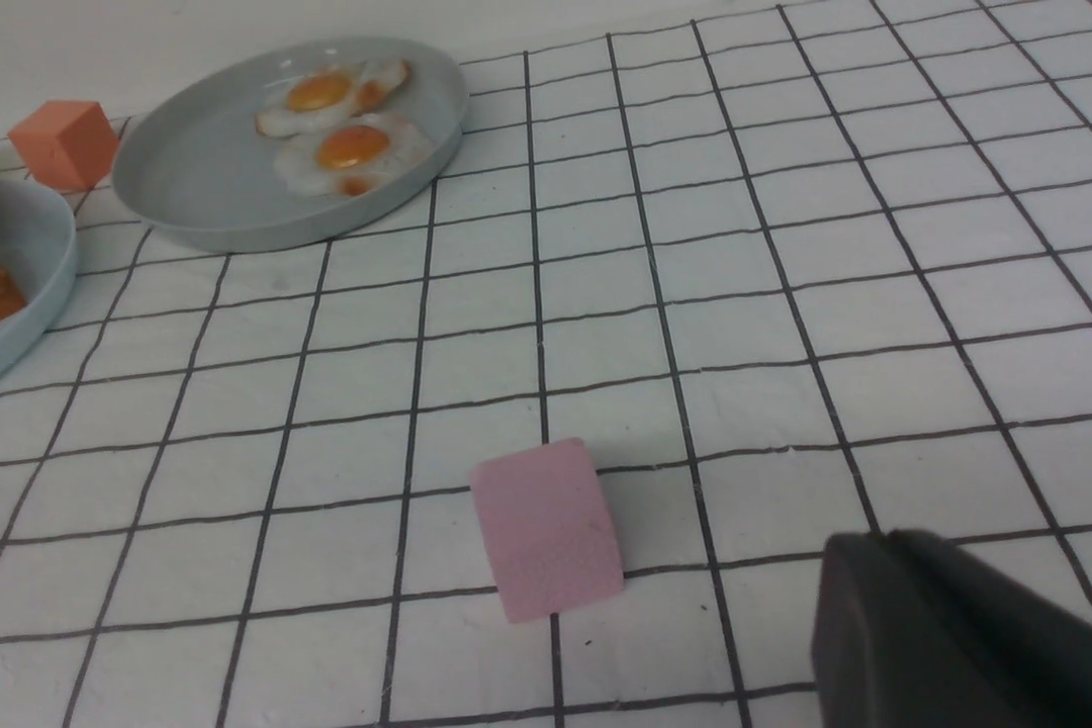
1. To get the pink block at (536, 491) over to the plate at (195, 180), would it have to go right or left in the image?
left
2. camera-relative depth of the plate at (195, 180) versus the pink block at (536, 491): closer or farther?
farther
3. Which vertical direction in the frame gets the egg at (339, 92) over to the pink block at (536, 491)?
down
